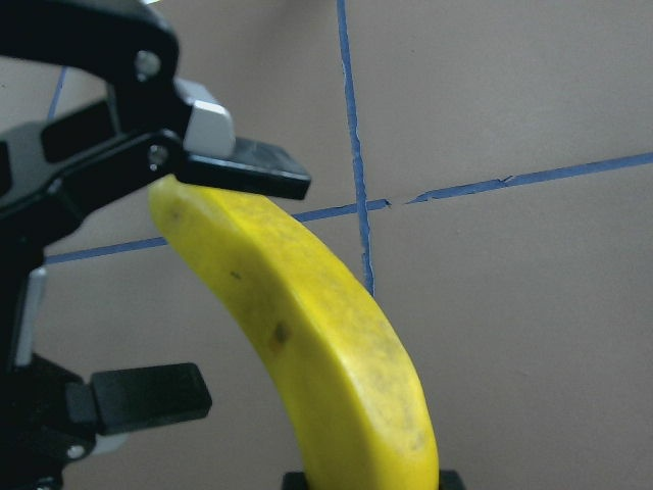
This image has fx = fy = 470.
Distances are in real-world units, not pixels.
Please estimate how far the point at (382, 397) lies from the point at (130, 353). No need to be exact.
The estimated distance from the point at (130, 353) to the point at (382, 397) is 375 mm.

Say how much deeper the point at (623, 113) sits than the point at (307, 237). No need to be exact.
Along the viewing axis, the point at (623, 113) lies beyond the point at (307, 237) by 267 mm.

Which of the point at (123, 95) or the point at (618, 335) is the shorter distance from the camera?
Checking the point at (123, 95) against the point at (618, 335), the one with less depth is the point at (123, 95).

